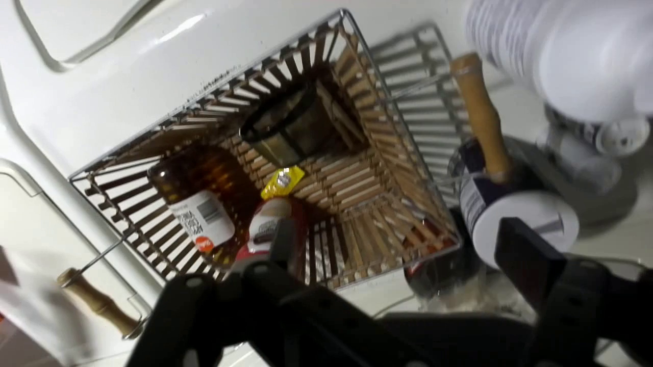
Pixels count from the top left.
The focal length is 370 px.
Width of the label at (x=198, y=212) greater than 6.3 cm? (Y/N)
N

